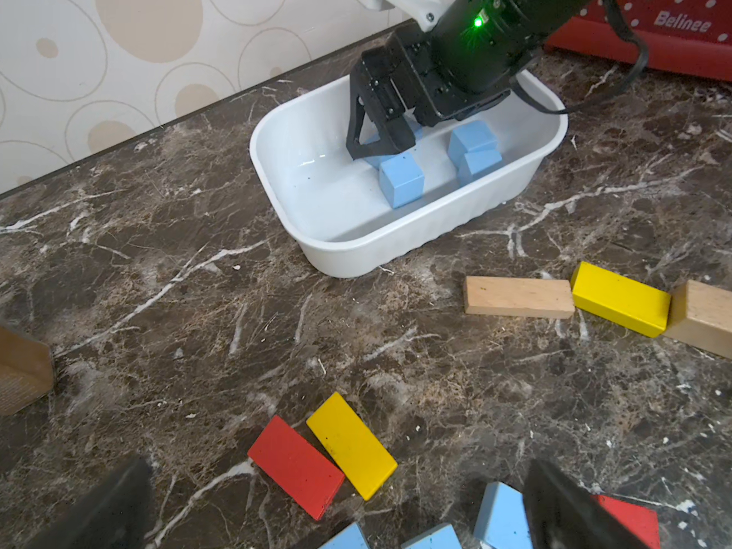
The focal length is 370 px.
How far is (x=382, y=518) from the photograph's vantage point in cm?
24.0

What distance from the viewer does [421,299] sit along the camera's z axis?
1.011ft

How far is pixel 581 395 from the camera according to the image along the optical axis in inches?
10.62

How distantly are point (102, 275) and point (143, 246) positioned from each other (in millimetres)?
44

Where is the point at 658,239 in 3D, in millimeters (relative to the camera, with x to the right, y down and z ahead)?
(237, -27, 324)

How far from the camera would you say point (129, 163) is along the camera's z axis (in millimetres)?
400

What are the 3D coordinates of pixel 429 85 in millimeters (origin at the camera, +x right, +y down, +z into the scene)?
(42, -119, 253)

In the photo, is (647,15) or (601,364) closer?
(601,364)

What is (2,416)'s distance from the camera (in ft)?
0.905

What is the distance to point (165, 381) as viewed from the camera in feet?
0.933

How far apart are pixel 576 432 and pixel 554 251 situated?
13.3 centimetres

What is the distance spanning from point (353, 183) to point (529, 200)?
0.162 meters

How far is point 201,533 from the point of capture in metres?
0.238

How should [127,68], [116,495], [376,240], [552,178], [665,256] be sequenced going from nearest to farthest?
[116,495] < [376,240] < [665,256] < [552,178] < [127,68]

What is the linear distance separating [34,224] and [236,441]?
12.59 inches

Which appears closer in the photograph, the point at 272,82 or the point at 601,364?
the point at 601,364

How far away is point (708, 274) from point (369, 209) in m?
0.269

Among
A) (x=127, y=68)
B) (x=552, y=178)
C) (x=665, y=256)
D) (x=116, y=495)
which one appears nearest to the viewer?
(x=116, y=495)

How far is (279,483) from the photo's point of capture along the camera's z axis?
0.775 ft

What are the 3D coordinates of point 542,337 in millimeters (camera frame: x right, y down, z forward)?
(130, 44, 290)

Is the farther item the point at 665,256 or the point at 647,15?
the point at 647,15

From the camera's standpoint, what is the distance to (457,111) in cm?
26.1

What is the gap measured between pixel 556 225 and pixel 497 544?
23.6 cm
